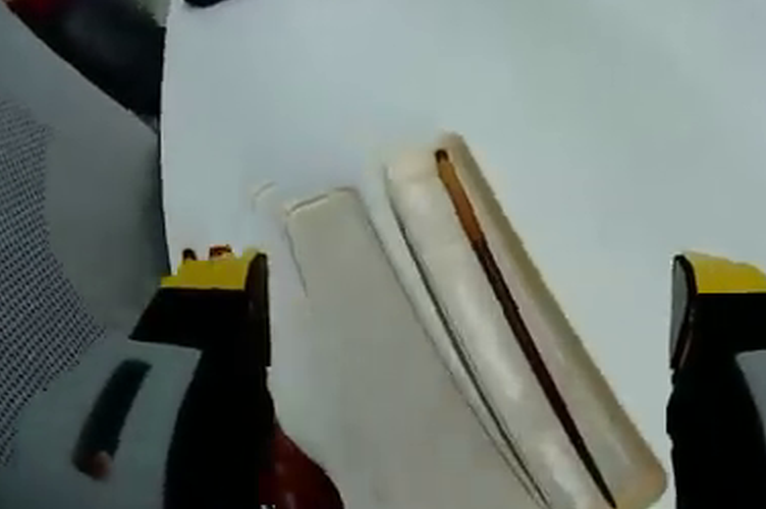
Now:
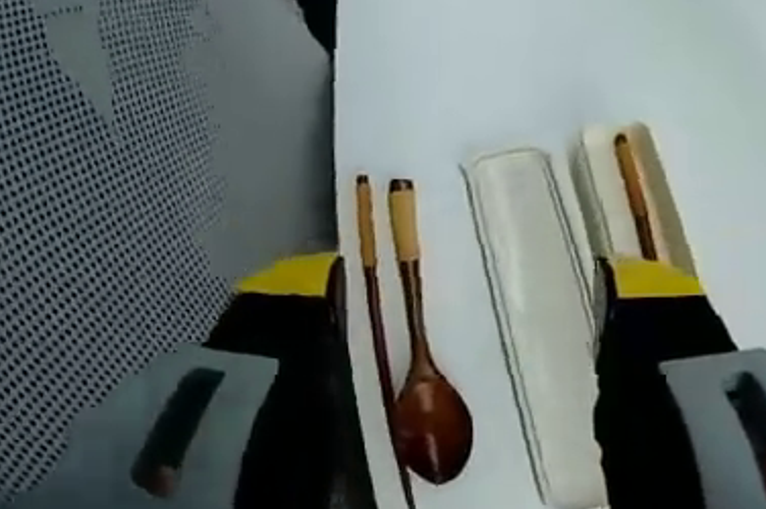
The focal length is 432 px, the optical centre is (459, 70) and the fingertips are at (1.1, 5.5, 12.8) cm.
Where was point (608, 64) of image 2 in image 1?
[428, 76]
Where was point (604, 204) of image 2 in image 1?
[428, 232]
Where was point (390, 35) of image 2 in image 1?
[206, 98]
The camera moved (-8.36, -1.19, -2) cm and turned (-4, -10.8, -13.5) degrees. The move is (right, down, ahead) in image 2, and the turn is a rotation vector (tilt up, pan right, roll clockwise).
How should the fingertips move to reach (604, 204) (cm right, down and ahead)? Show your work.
Match in image 1: (428, 232)
Lens distortion: too large to triangulate
Depth by eye ≈ 25.5 cm
Right of the camera ≈ 9.2 cm
Down from the camera ≈ 8.6 cm
Offset = (right, down, depth) − fingertips = (9.2, 8.6, 25.5) − (1.1, 5.5, 12.8) = (8.1, 3.1, 12.7) cm
Between the fingers? no
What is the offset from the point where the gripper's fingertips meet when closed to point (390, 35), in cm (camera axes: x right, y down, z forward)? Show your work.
Match in image 1: (206, 98)
Lens distortion: too large to triangulate
Depth by eye ≈ 35.9 cm
Right of the camera = (x − centre x) × depth / focal length = (390 − 459) × 35.9 / 432 = -5.7 cm
Down from the camera = (y − centre y) × depth / focal length = (35 − 70) × 35.9 / 432 = -2.9 cm
Offset = (right, down, depth) − fingertips = (-5.7, -2.9, 35.9) − (1.1, 5.5, 12.8) = (-6.8, -8.4, 23.1) cm
Between the fingers? no
